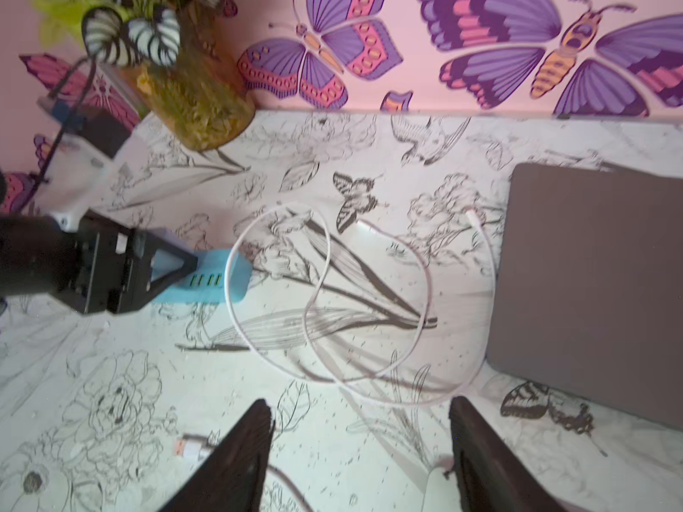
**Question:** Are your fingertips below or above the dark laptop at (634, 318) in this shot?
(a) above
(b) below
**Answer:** (b) below

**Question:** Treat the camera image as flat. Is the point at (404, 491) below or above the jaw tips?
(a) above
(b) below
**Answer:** (b) below

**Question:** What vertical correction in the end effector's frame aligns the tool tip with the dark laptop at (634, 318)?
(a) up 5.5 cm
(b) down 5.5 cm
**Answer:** (b) down 5.5 cm

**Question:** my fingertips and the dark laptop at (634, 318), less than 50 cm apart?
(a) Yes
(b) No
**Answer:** (a) Yes

